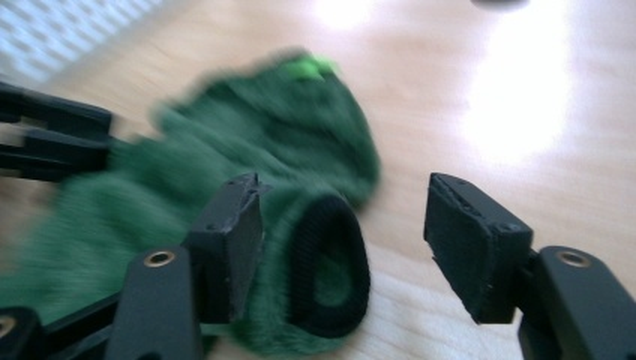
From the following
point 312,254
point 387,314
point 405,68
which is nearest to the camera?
point 312,254

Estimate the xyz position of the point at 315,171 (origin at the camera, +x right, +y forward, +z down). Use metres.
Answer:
(-0.001, 0.175, -0.004)

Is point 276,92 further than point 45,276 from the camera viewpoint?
Yes

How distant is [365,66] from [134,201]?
0.592 ft

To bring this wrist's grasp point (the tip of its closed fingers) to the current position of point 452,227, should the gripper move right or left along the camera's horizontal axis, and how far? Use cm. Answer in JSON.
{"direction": "right", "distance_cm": 2.6}

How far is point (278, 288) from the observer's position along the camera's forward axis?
0.347 ft

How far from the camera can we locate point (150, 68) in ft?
0.917

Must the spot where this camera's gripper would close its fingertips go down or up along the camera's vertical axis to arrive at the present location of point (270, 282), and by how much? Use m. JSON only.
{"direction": "down", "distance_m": 0.027}

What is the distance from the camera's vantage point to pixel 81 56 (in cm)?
29.0

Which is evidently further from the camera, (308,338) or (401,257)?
(401,257)

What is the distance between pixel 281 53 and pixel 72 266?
0.207 m

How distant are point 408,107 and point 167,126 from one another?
0.152 meters

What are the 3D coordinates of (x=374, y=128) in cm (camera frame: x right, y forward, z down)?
(3.5, 20.1, -3.2)

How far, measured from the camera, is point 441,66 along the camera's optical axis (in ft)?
0.770

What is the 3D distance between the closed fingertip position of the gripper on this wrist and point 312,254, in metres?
0.021

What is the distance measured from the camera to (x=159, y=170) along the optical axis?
0.543 ft

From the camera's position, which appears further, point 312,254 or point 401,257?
point 401,257

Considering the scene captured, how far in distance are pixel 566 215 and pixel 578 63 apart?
13.3 cm

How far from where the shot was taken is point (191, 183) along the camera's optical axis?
16.3 centimetres

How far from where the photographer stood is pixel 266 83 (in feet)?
0.670

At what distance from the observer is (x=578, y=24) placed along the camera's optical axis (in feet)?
0.821

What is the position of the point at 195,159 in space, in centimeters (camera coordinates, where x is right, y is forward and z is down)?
(-6.2, 16.7, -1.0)

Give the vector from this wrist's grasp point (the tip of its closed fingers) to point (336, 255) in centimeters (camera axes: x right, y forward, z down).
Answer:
(-0.1, 2.2, 2.5)

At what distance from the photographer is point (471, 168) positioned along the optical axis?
0.571 feet

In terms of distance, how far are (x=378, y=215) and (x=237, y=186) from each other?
0.091 meters

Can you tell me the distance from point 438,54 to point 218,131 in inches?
6.74

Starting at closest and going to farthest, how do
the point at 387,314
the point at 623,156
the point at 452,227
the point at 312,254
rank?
the point at 452,227, the point at 312,254, the point at 387,314, the point at 623,156
